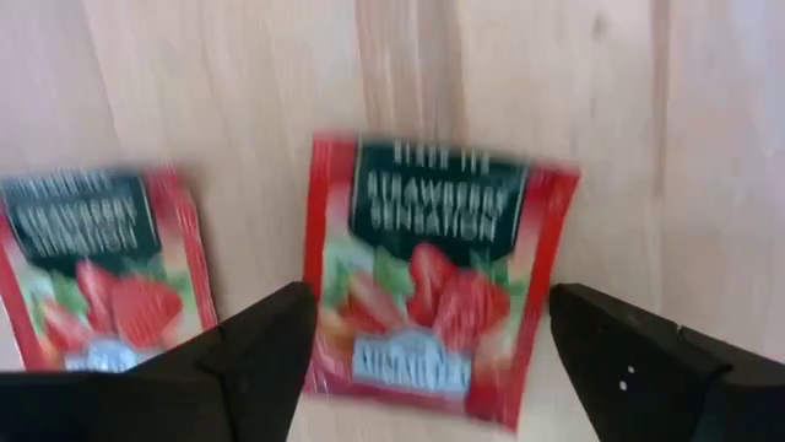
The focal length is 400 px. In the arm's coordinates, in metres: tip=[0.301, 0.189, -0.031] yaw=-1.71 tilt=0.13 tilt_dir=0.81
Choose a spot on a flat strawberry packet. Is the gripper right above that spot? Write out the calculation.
Flat strawberry packet: pixel (428, 276)
Going straight down, the gripper lands at: (433, 287)
Gap right in the picture ~ -0.001 m
Gap up in the picture ~ 0.009 m
Picture right, in the arm's axes = (cos(yaw), sin(yaw)) = (cos(-1.71), sin(-1.71)) = (-0.139, -0.990)
Picture up, in the arm's axes = (-sin(yaw), cos(yaw)) = (0.990, -0.139)
Move = gap right * picture right + gap up * picture up = -0.001 * (-0.139, -0.990) + 0.009 * (0.990, -0.139) = (0.009, 0.000) m
Goal = tip + move = (0.301, 0.189) + (0.009, 0.000) = (0.310, 0.189) m
Distance to move = sqrt(0.009**2 + 0.000**2) = 0.009 m
Lined up (within 0.02 m)? 0.009 < 0.02, so yes
